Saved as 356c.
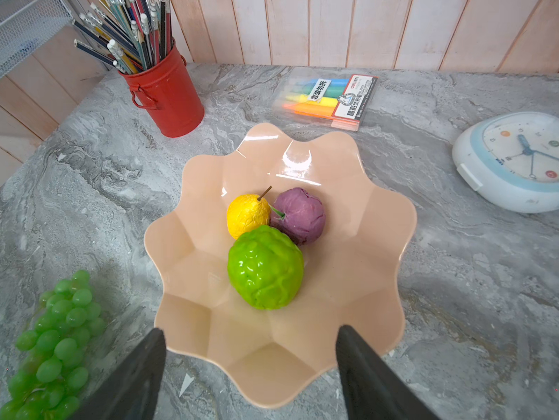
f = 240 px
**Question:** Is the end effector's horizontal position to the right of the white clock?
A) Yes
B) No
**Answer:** B

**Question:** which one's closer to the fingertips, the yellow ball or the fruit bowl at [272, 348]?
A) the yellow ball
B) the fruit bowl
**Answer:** B

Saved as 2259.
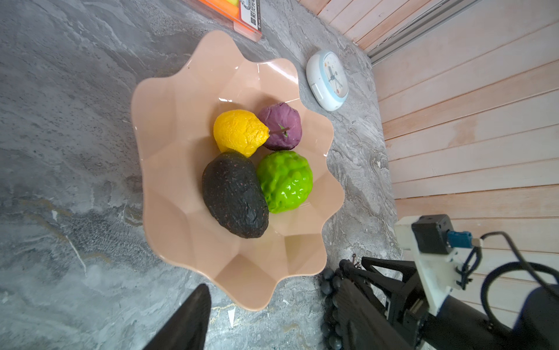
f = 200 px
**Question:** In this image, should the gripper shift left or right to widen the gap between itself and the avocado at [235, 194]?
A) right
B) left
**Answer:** A

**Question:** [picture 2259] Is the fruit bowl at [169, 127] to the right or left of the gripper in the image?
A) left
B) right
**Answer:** A

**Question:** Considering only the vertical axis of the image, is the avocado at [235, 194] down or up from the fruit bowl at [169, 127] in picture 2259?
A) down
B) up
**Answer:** A

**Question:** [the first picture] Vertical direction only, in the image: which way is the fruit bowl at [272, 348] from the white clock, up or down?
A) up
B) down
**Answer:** B

